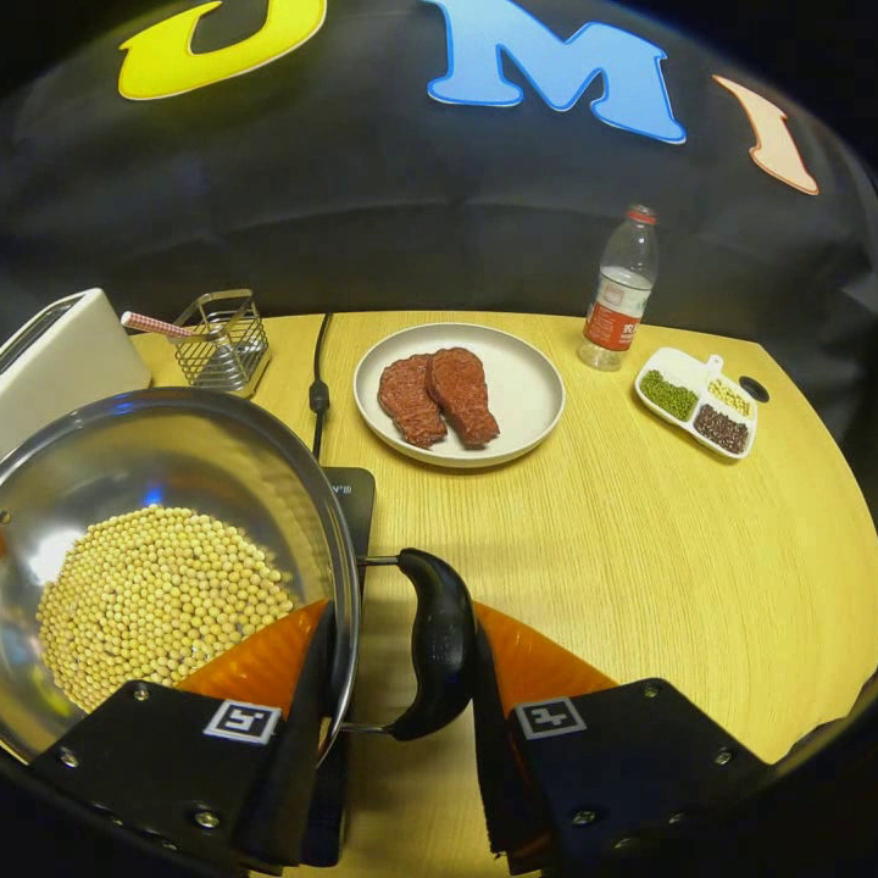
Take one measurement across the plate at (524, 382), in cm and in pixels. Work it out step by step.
Real size ≈ 20.7 cm
Edge pixels: (355, 395), (565, 395)
Apparent size = 565 − 355 = 210 px
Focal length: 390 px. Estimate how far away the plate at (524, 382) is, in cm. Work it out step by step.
Depth = focal length × real size / apparent size = 390 × 20.7 / 210 = 38.4 cm
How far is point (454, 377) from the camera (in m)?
0.369
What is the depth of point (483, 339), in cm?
42.3
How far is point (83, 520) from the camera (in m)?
0.210
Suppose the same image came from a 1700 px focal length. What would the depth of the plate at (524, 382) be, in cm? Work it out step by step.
Depth = focal length × real size / apparent size = 1700 × 20.7 / 210 = 167.6 cm
